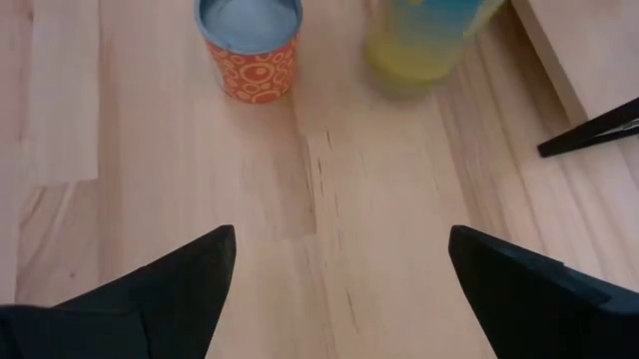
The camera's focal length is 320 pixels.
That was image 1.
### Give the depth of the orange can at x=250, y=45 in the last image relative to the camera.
It's 19.6 cm away.

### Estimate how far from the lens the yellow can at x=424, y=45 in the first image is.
Close to 20.3 cm.

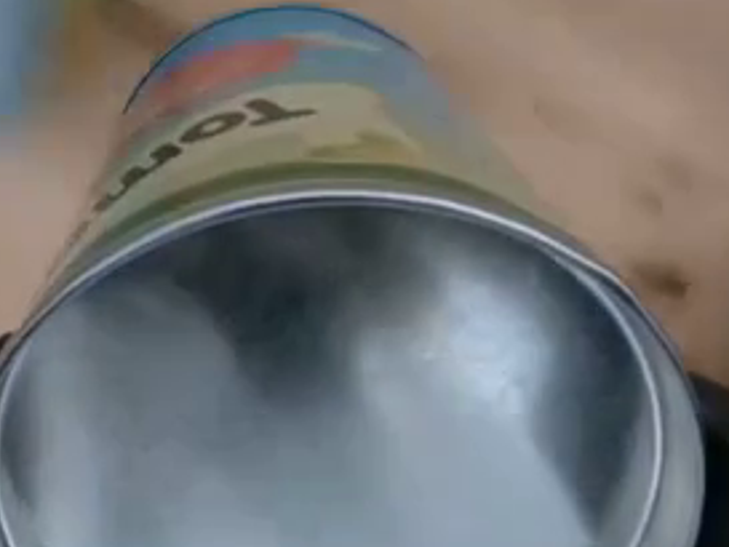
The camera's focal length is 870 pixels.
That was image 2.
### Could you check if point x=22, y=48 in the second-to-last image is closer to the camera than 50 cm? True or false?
True.

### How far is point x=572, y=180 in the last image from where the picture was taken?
Roughly 20.7 cm from the viewpoint.

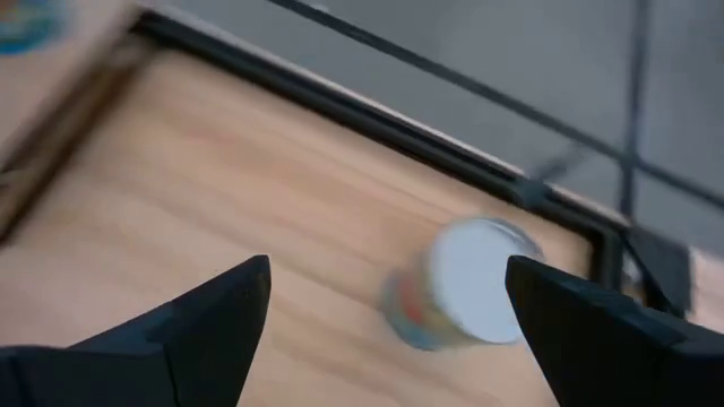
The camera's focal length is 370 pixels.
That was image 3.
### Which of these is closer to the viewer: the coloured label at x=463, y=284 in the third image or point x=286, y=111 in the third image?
The coloured label at x=463, y=284 in the third image is closer.

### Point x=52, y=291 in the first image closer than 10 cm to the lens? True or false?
False.

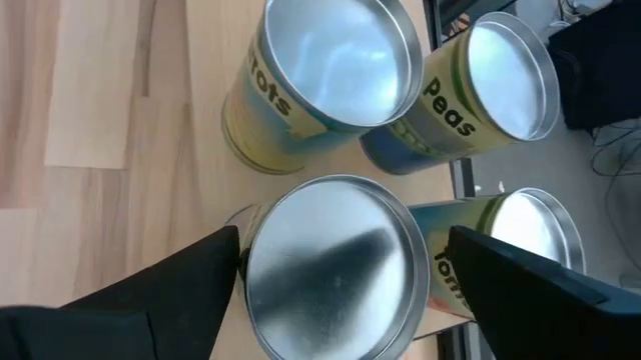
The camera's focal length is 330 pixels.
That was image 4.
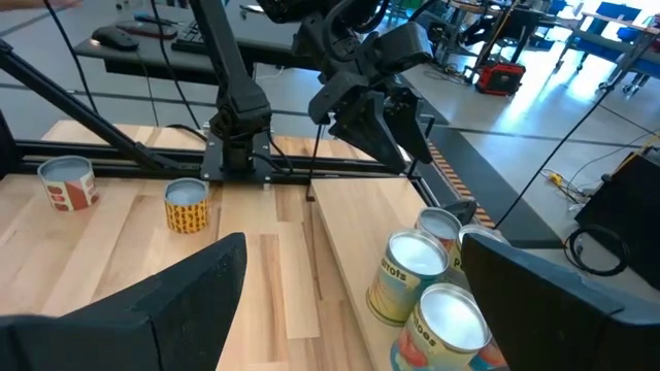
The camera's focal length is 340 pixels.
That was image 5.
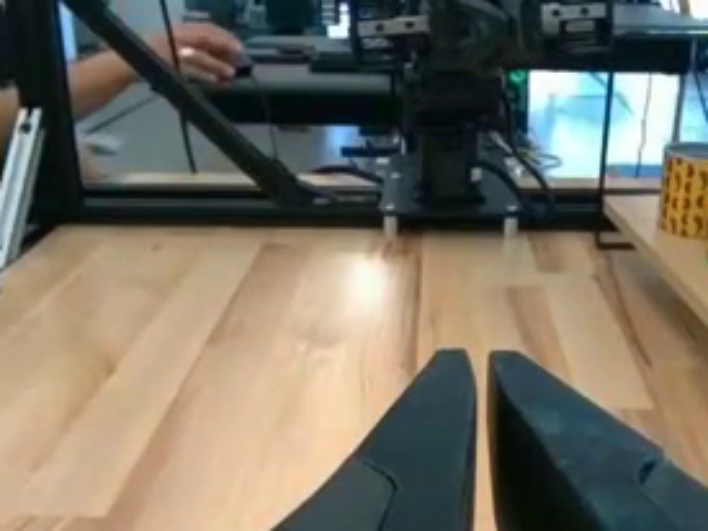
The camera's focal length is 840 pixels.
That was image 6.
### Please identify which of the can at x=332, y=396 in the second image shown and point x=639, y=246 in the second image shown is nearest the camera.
That would be the can at x=332, y=396 in the second image shown.

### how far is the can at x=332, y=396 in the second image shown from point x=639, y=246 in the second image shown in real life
Around 14.2 cm, point to point.

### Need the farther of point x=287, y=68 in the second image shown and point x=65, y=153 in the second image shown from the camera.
The more distant is point x=65, y=153 in the second image shown.

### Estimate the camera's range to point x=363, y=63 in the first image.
That's 26.1 cm.

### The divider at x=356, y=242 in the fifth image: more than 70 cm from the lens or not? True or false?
False.

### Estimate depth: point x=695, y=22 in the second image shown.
19.7 cm, roughly.

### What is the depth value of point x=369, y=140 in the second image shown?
Roughly 8.3 cm from the viewpoint.

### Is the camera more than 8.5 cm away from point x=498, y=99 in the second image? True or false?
True.

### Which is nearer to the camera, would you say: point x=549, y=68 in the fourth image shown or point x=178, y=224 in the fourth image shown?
Point x=549, y=68 in the fourth image shown is closer to the camera.

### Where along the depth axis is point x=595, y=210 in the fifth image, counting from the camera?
210.3 cm, roughly.

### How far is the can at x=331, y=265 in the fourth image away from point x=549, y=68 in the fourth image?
Roughly 16.5 cm.

